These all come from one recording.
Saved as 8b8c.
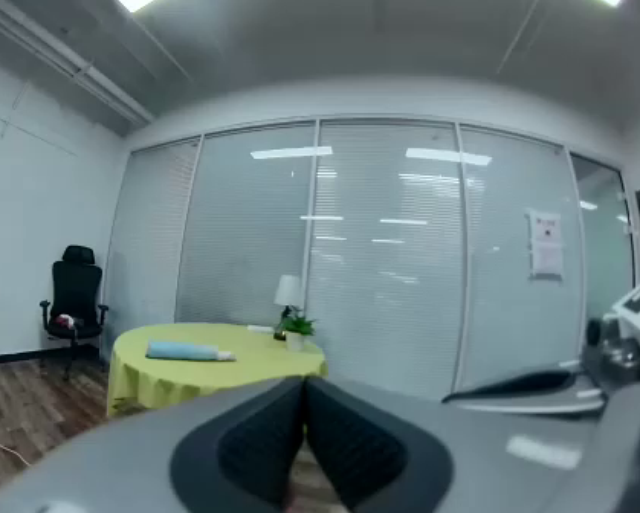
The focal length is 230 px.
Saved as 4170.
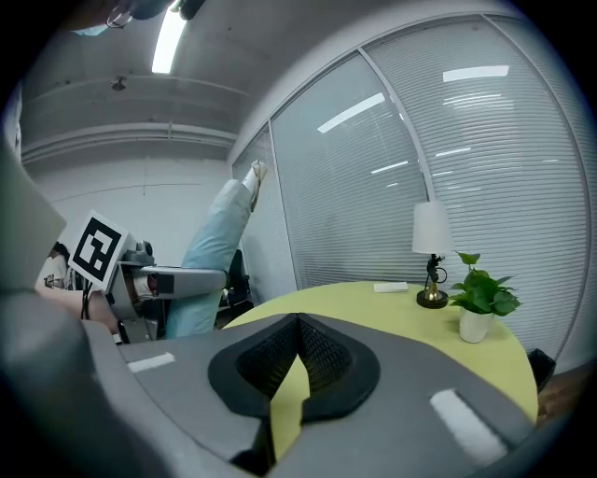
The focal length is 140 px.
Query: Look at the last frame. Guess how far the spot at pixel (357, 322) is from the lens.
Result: Close to 0.43 m.
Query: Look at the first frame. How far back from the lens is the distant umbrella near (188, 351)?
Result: It's about 0.73 m away.
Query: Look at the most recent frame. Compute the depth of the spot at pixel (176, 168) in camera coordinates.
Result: Around 1.62 m.
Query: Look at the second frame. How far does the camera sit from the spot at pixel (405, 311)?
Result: 0.41 m or so.
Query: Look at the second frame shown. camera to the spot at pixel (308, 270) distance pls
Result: Its depth is about 1.18 m.
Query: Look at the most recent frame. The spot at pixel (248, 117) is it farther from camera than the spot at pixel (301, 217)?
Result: Yes
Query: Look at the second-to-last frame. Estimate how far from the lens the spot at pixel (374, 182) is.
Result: Somewhere near 1.58 m.
